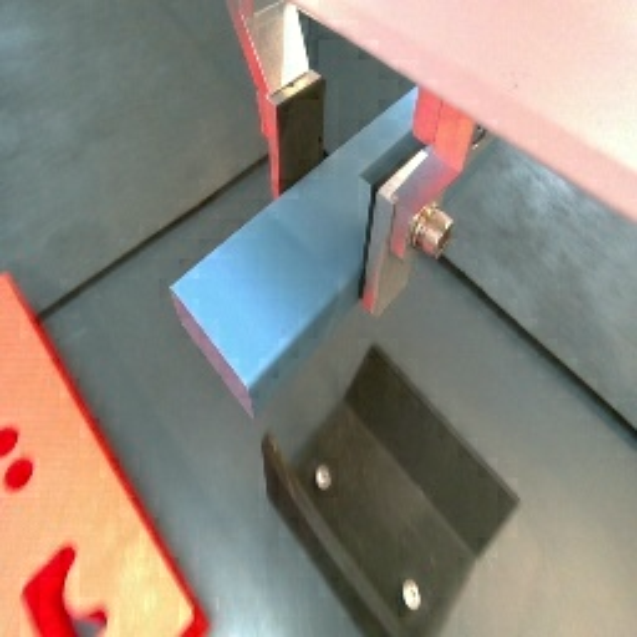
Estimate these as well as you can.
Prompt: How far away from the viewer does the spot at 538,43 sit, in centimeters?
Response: Approx. 5.4 cm

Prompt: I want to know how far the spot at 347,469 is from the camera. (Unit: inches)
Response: Approx. 10.7 in

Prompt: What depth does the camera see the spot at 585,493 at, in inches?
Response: Approx. 11.0 in

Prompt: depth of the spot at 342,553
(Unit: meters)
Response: Approx. 0.202 m

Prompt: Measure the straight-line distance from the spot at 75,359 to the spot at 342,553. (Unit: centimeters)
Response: Approx. 23.8 cm

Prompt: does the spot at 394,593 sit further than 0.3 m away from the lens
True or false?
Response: False

